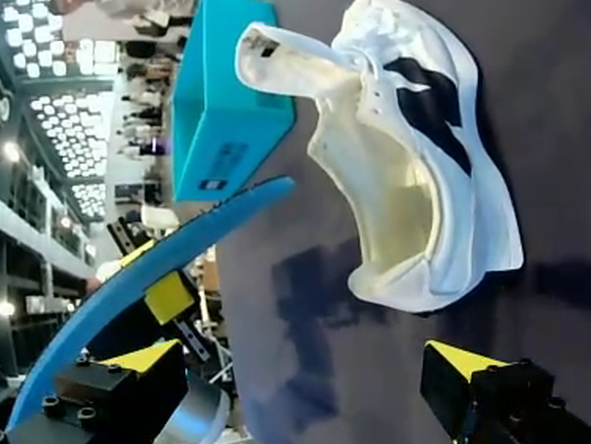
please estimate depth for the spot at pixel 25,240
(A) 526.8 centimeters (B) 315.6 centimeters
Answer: (A) 526.8 centimeters
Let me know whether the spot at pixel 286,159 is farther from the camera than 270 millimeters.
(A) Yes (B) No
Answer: (A) Yes
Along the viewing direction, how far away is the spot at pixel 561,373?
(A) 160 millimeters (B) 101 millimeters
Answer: (A) 160 millimeters
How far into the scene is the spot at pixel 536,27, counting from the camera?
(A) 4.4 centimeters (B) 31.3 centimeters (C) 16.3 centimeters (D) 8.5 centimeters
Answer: (C) 16.3 centimeters
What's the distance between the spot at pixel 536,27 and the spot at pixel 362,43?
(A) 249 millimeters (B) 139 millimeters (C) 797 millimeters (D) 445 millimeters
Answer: (B) 139 millimeters
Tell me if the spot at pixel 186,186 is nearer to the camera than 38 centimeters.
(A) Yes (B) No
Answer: (B) No
